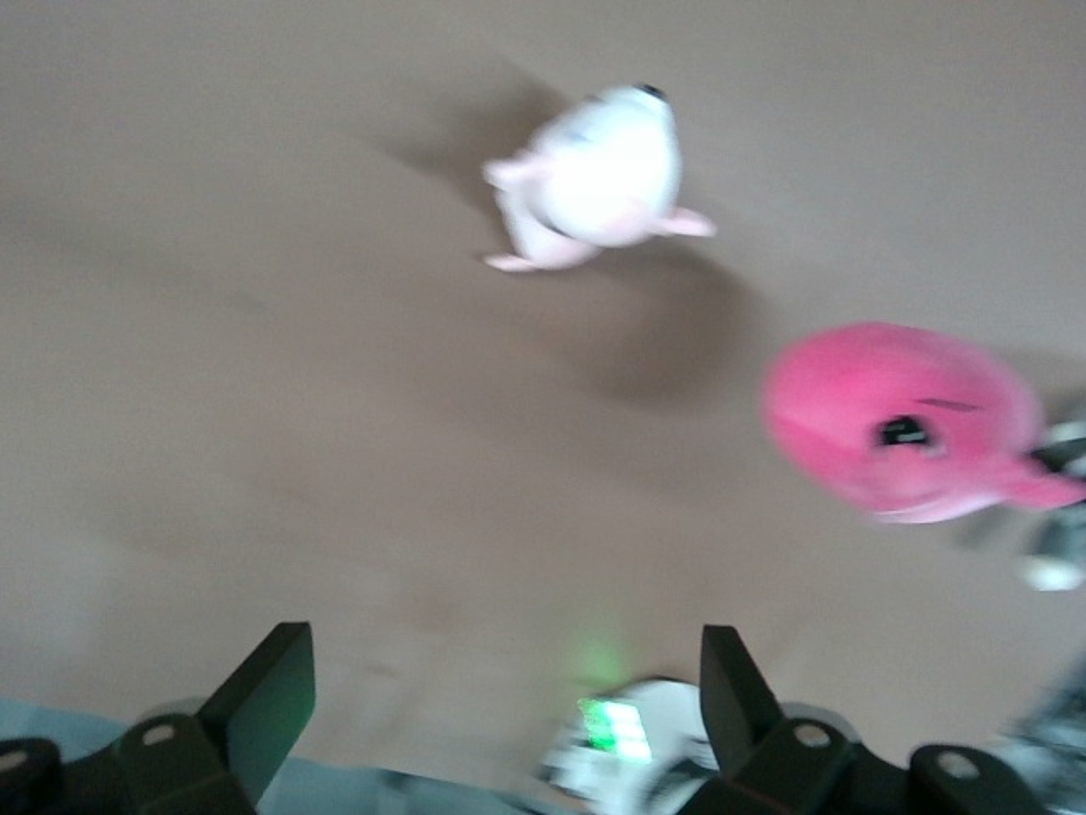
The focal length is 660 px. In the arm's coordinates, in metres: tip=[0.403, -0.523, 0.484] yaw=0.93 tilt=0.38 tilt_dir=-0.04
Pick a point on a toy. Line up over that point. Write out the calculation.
Toy: pixel (589, 187)
Going straight down, the gripper lands at: (418, 286)
Offset right in the picture ~ 0.115 m
Offset up in the picture ~ 0.090 m
Picture right, in the arm's axes = (cos(yaw), sin(yaw)) = (cos(0.93), sin(0.93)) = (0.598, 0.802)
Picture up, in the arm's axes = (-sin(yaw), cos(yaw)) = (-0.802, 0.598)
Move = offset right * picture right + offset up * picture up = 0.115 * (0.598, 0.802) + 0.090 * (-0.802, 0.598) = (-0.003, 0.146) m
Target = tip + move = (0.403, -0.523) + (-0.003, 0.146) = (0.400, -0.377) m
Length of the move = sqrt((-0.003)**2 + 0.146**2) = 0.146 m
Lined up before the move (within 0.02 m)? 0.146 >= 0.02, so no
